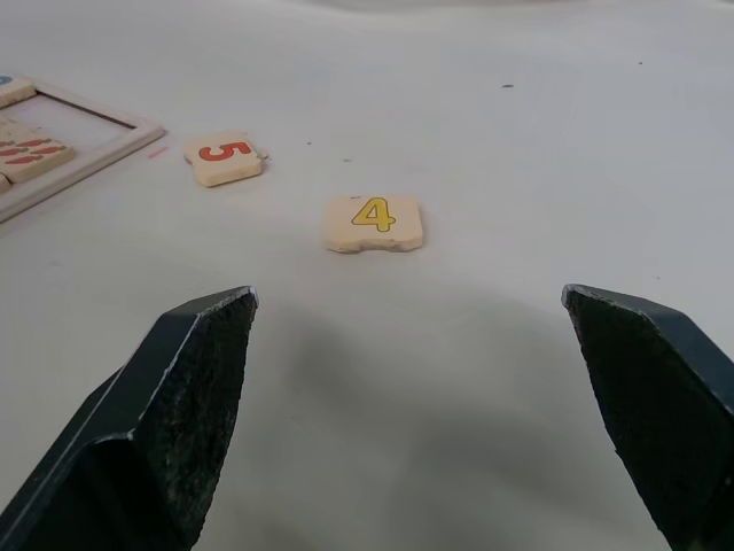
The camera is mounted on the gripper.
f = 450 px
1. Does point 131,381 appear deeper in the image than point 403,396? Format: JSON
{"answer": false}
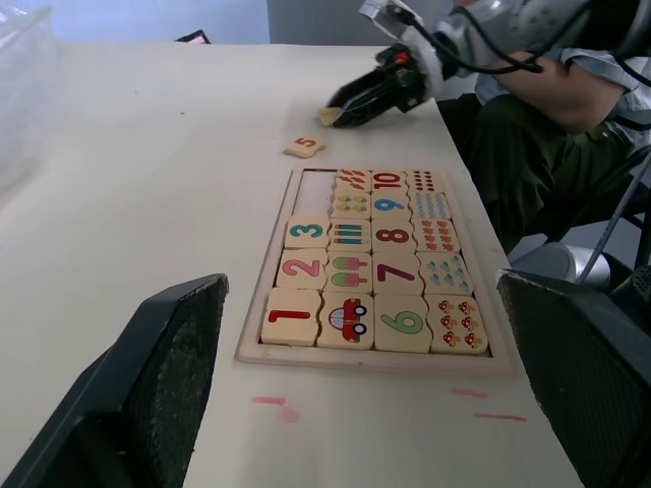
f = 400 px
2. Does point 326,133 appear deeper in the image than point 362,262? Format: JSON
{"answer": true}
